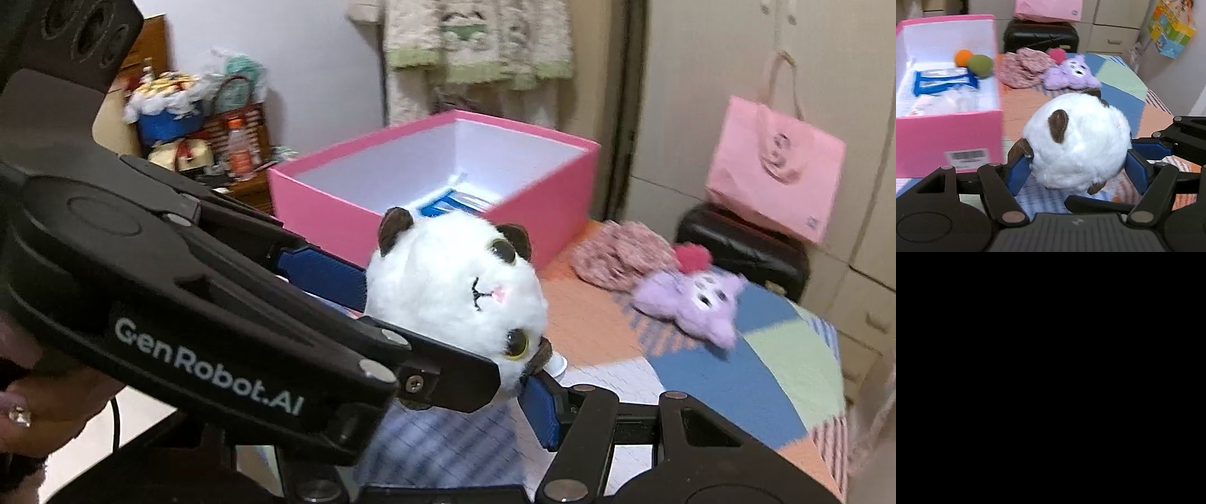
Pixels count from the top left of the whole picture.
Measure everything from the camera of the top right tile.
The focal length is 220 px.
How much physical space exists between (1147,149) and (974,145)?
174mm

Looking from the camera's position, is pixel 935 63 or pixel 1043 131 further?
pixel 935 63

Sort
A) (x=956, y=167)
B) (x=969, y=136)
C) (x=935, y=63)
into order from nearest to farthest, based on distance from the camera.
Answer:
(x=969, y=136) → (x=956, y=167) → (x=935, y=63)

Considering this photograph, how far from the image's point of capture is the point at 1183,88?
0.93 meters

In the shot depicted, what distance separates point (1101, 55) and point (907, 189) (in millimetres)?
537

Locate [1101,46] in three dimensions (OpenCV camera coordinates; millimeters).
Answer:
(313, -497, 1288)

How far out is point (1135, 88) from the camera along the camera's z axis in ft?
1.52

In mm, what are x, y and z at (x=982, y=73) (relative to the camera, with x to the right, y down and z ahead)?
(-130, -95, 390)

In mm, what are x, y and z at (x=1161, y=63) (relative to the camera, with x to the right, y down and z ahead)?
(618, -344, 1085)

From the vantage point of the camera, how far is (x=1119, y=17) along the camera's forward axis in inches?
45.49

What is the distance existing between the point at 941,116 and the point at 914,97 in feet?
0.72

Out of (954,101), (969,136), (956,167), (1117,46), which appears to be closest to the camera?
(969,136)

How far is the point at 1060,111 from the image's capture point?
0.14 meters

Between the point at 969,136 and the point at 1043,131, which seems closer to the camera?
the point at 1043,131

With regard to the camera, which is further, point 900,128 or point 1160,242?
point 900,128

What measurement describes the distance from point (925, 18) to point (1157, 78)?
1.18m

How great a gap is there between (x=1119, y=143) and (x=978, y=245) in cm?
11.1

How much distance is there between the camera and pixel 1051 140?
138mm

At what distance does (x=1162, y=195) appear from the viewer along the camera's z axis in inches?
2.70

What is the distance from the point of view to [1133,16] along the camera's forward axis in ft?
3.81

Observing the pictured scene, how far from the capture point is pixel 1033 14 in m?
0.91

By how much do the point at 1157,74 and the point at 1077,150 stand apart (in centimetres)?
121.2

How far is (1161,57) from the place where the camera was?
108.7 cm
